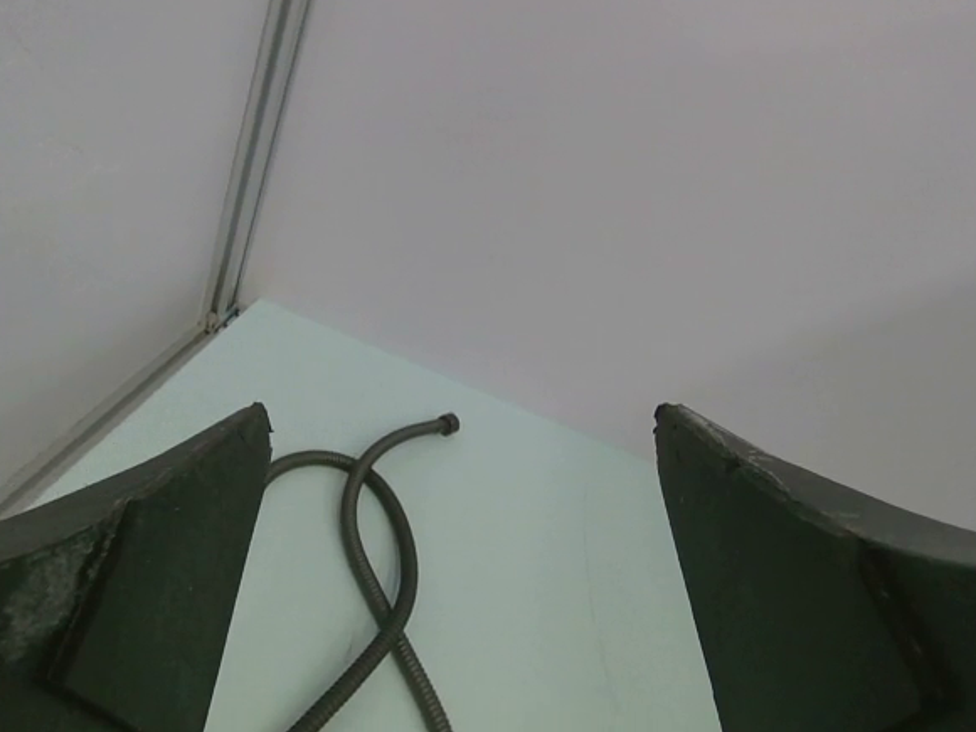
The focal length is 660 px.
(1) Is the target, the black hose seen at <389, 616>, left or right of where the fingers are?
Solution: Left.
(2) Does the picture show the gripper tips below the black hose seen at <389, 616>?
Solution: No.
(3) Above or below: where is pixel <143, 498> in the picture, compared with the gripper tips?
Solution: Below.
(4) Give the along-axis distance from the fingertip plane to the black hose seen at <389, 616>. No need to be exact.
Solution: 6 centimetres.
